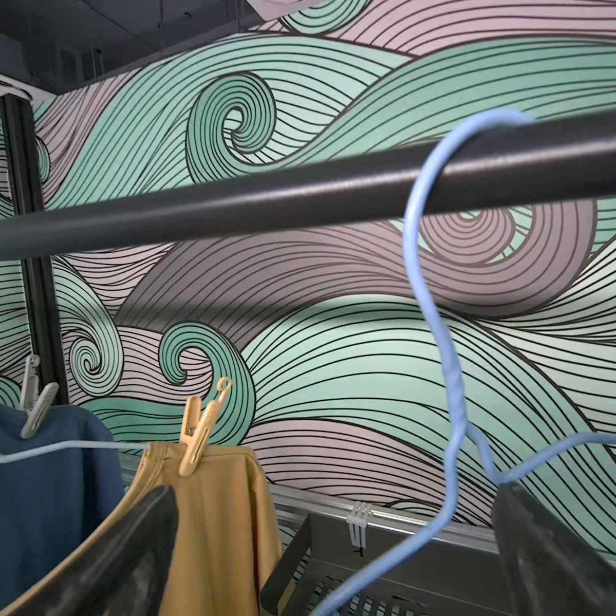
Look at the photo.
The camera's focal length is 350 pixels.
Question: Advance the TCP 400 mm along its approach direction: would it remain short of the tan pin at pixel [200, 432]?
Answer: Nope.

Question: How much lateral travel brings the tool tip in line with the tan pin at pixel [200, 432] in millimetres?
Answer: Left by 106 mm.

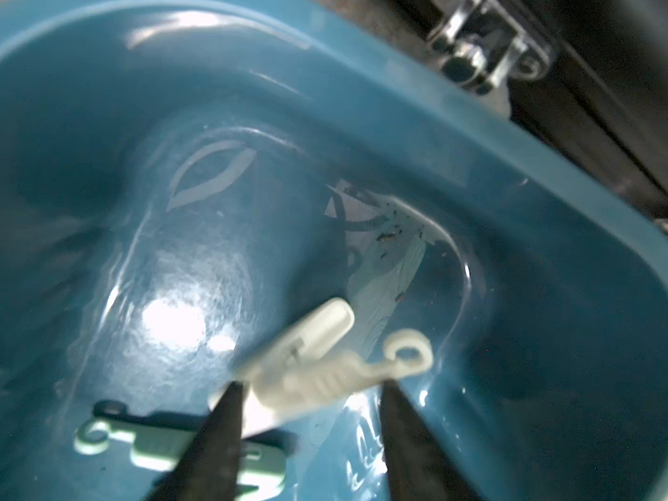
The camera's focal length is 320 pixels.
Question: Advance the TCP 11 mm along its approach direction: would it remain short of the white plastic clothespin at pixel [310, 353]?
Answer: Yep.

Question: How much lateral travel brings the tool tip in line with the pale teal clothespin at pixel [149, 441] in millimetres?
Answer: Left by 61 mm.

